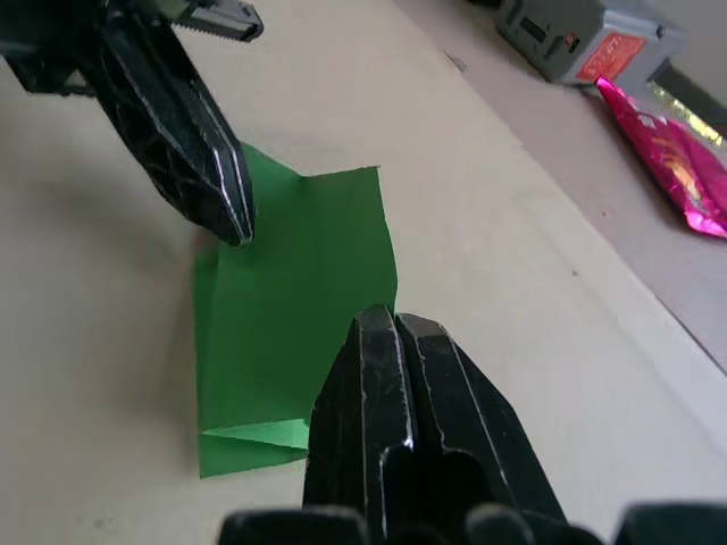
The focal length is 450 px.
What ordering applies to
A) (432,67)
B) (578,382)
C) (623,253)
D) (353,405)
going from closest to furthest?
1. (353,405)
2. (578,382)
3. (623,253)
4. (432,67)

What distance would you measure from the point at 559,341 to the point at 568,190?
0.459ft

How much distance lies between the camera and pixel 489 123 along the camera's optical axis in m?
0.317

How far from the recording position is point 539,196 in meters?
0.281

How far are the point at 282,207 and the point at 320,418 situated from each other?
11.7 centimetres

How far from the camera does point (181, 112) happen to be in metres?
0.130

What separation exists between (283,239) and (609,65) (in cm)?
40.7

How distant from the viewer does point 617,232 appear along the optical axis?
29.2 centimetres

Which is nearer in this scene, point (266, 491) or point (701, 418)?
point (266, 491)

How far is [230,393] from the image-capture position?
12.5 cm

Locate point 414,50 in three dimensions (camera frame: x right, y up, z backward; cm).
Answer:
(3.8, 16.9, -34.0)

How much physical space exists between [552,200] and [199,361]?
23.9 cm

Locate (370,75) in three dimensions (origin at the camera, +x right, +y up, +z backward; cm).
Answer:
(0.4, 12.8, -29.2)

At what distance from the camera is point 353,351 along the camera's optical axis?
0.074 meters

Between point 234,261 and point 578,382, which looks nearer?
point 234,261

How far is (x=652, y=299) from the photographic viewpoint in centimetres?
25.7

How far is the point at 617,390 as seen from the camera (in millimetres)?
199

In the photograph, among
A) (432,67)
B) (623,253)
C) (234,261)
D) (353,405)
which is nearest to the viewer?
(353,405)

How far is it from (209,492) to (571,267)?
213 mm

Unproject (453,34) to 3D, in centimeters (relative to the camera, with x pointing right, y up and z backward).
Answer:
(8.0, 21.0, -39.3)

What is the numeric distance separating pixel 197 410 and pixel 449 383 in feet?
0.301

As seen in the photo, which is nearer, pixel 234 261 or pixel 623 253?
pixel 234 261

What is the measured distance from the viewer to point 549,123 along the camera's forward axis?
357 millimetres
